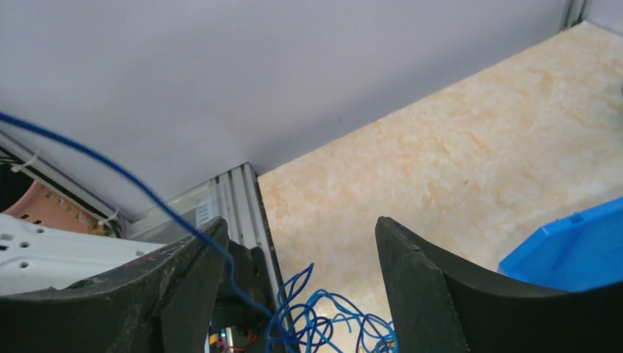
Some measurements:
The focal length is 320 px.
the three-compartment blue bin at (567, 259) lateral side relative to the gripper: Right.
the three-compartment blue bin depth along approach from the gripper tips: 7.7 cm.
